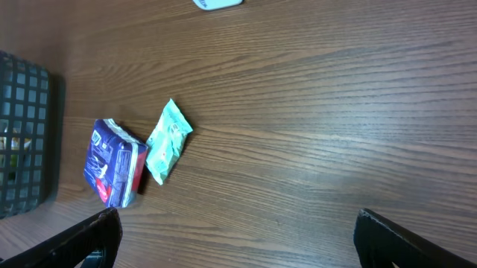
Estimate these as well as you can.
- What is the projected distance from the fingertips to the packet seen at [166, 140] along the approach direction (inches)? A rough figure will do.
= 12
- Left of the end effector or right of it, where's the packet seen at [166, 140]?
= left
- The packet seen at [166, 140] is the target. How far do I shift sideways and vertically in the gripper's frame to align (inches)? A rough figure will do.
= left: 5 / down: 5
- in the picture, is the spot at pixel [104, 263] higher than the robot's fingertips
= no
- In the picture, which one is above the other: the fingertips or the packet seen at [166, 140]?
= the packet seen at [166, 140]
